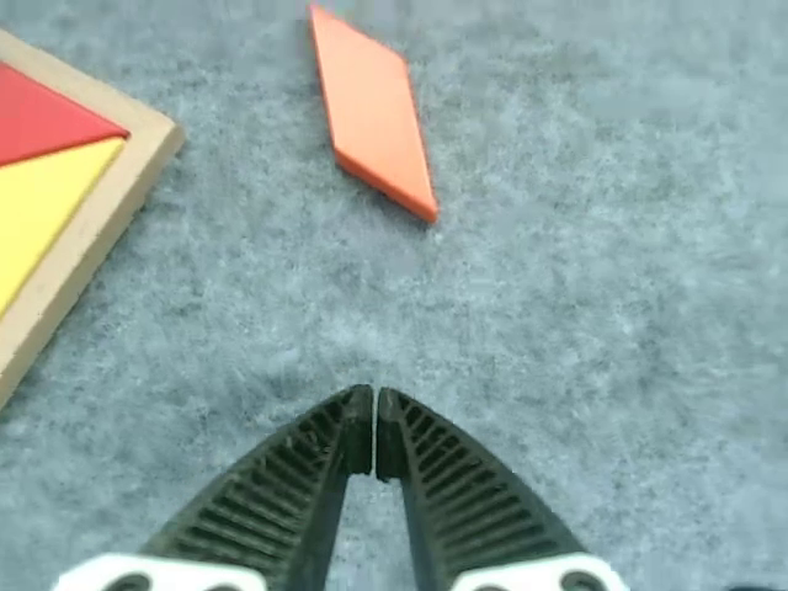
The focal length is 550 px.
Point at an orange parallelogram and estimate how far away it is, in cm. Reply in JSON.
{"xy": [371, 113], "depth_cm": 16.1}
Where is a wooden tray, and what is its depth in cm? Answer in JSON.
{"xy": [108, 205], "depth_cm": 15.7}
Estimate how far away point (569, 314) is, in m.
0.155
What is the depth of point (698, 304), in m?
0.154
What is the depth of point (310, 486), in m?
0.094
